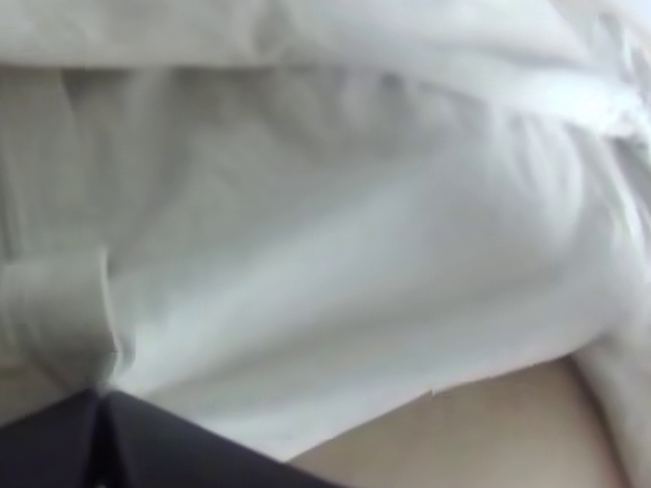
[INFO] depth reading for the cloth at (x=358, y=234): 7.6 inches
[INFO] shallower of the surface at (x=241, y=98) and the surface at (x=29, y=396): The surface at (x=29, y=396)
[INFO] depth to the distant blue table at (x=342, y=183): Not found
[INFO] distance camera to the surface at (x=56, y=163): 6.0 inches
